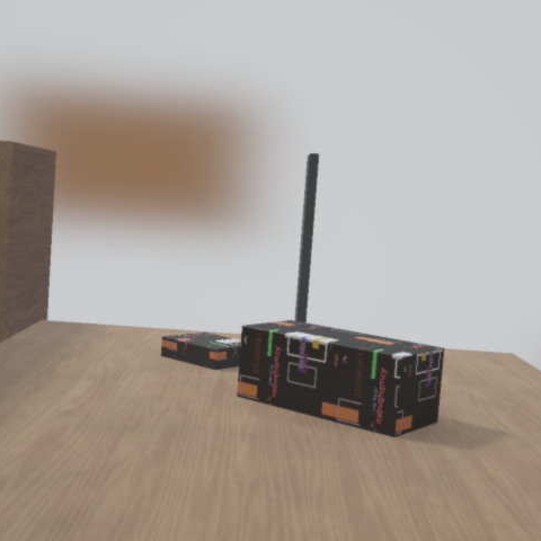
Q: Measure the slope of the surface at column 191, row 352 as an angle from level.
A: 90 degrees
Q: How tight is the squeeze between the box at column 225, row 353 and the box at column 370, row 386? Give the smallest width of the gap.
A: 0.096 m
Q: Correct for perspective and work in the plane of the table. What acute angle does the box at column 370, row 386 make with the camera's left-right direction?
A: 38 degrees
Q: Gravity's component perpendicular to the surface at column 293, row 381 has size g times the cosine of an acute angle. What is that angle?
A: 90 degrees
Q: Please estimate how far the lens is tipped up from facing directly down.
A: 85 degrees
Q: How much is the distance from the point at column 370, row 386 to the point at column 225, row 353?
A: 0.261 m
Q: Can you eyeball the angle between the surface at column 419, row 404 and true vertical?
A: 0 degrees
